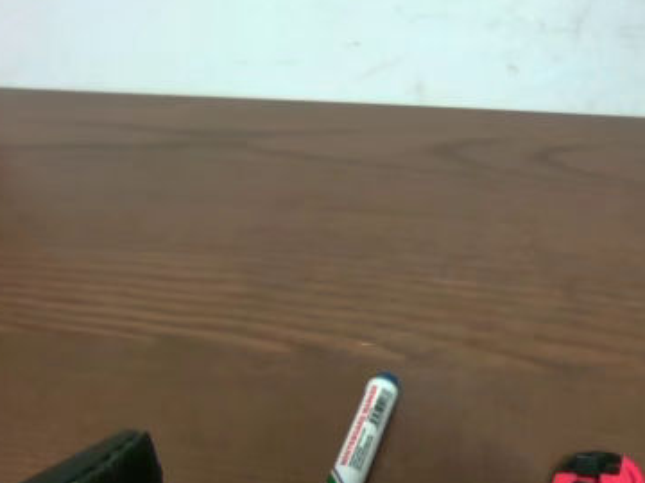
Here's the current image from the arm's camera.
The point at 248,154 is further than the point at 445,371 by how much? (Unit: centimetres) Digits only. Answer: 22.7
What's the depth to the white wall seen at 455,18? (Unit: centimetres) Digits only. Answer: 52.7
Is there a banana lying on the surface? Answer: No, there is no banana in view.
Given the point at 447,16 and the point at 47,54, return the one closer to the camera. Answer: point at 447,16
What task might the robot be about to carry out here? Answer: It may be about to pick up the marker, though the photo doesn't make the task certain.
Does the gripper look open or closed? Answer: It appears open, with a dark finger at the lower left and a red and black part at the lower right, well apart.
How far into the scene is the blue-capped marker seen at 344,476, counting from the camera? (Unit: centimetres) Digits only. Answer: 24.0
